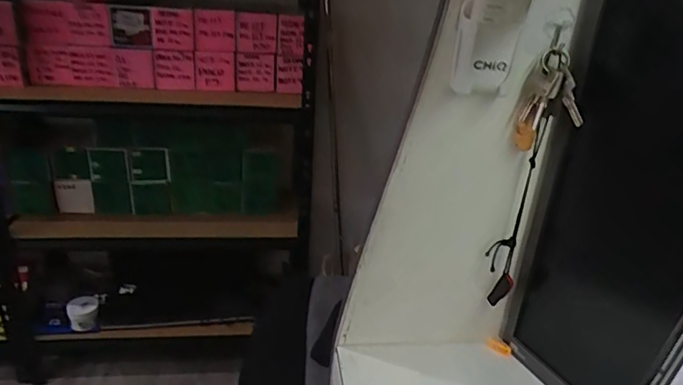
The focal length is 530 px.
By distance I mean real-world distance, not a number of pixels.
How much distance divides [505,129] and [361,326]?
0.27 meters

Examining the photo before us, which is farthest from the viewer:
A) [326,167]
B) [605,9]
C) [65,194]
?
[65,194]

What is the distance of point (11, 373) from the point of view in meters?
1.55

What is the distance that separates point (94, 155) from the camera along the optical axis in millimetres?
1399

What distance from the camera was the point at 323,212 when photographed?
1.42m

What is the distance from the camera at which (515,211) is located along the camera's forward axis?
541 mm

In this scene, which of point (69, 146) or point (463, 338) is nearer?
point (463, 338)

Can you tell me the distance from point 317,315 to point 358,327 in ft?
1.52

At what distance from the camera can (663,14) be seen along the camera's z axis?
0.57m

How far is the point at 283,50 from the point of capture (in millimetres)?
1324

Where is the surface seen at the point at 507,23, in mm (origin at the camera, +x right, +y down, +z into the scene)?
(142, -143, 448)

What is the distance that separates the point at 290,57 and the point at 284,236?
1.549 feet

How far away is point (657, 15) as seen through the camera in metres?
0.56

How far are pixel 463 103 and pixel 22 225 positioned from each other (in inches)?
52.29

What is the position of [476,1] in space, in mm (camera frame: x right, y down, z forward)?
(112, -159, 437)

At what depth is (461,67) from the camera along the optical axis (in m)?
0.46

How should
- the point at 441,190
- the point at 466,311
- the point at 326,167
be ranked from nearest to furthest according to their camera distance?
the point at 441,190 → the point at 466,311 → the point at 326,167

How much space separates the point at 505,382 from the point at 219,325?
1.01 m

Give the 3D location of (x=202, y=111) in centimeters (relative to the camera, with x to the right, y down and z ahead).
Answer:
(-34.3, -19.8, 129.3)

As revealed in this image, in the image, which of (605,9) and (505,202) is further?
(505,202)

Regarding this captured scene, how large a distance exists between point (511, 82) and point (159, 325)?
4.158ft

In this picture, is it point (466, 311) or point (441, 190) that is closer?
point (441, 190)

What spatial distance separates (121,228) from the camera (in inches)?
52.70
